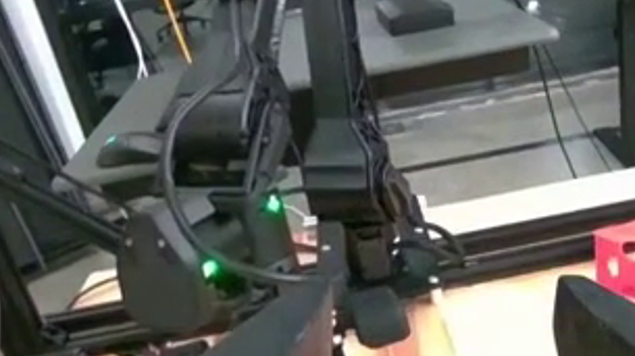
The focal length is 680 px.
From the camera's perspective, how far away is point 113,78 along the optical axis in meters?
3.78

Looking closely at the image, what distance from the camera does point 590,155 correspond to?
278.2cm

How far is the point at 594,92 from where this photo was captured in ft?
11.30

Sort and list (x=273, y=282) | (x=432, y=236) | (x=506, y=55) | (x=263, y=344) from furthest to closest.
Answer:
(x=506, y=55) > (x=432, y=236) > (x=273, y=282) > (x=263, y=344)

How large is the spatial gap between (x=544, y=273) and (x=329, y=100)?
27.4cm

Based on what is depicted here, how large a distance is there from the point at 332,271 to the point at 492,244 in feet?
0.58

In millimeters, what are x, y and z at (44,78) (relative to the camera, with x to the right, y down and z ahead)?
(-1317, -487, 3437)

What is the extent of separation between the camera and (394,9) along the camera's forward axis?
3.782 ft

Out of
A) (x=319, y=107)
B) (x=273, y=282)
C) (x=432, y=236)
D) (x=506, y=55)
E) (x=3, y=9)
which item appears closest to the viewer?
(x=273, y=282)

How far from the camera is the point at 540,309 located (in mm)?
606

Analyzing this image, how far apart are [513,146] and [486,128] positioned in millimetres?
301

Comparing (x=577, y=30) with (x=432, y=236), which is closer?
(x=432, y=236)

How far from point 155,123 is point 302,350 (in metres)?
1.12

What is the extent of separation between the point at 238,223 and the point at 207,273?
0.120ft

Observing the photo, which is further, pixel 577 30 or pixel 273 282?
pixel 577 30

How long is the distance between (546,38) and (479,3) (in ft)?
0.95

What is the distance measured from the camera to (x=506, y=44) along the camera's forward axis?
3.194ft

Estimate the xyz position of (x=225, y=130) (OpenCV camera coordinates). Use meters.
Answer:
(-0.057, -0.031, 0.443)

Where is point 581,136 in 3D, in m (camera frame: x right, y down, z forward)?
(1.203, -0.189, 2.952)

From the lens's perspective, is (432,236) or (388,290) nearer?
(388,290)

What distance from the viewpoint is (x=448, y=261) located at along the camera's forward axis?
687 millimetres

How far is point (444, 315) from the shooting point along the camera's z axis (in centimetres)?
63.3

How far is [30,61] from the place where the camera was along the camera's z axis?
11.149 ft
